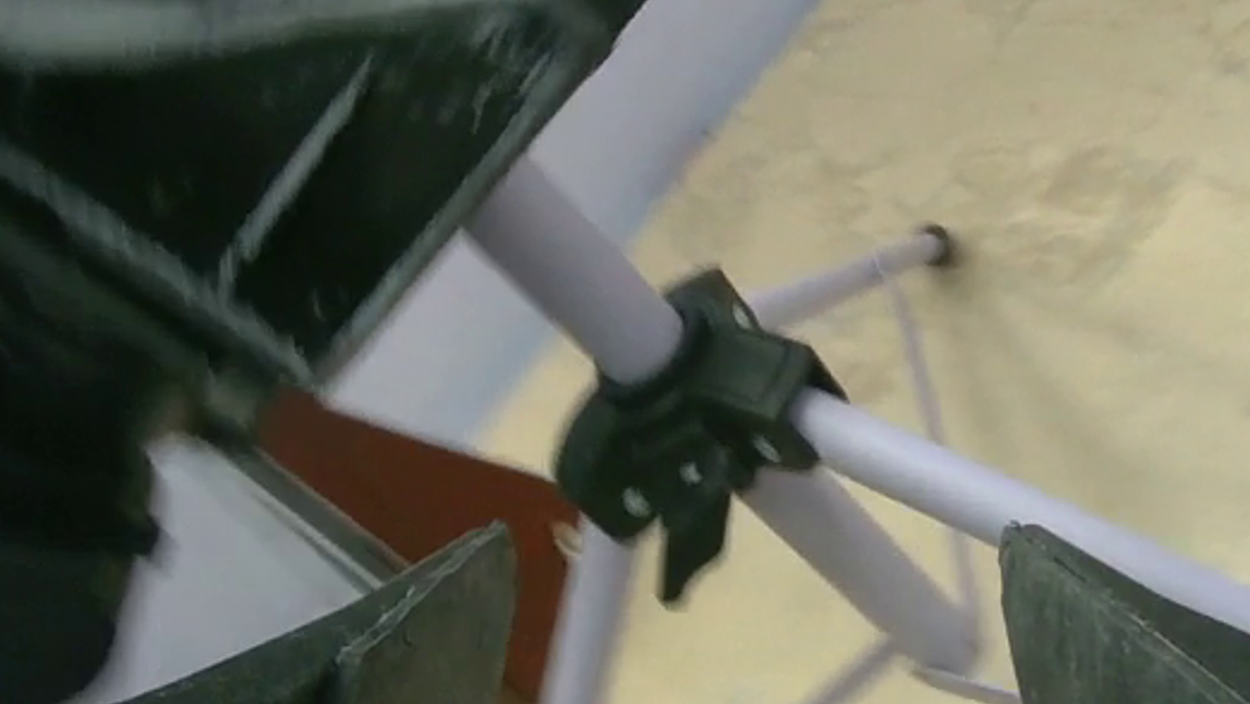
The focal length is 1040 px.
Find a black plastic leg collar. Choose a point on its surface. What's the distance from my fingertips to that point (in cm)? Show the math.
Where the fingertips would meet: at (756, 556), depth ≈ 14.6 cm
Black plastic leg collar: at (674, 441), depth ≈ 20.1 cm
Forward = object depth - fingertip depth = 20.1 - 14.6 = 5.5 cm
Right of the fingertips ≈ -1.7 cm
Down from the fingertips ≈ -0.9 cm
Total distance = √(forward² + right² + down²) = √(5.5² + (-1.7)² + (-0.9)²) = 5.8 cm
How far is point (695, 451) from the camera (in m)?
0.201
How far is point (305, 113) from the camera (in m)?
0.155
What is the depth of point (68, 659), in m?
0.247
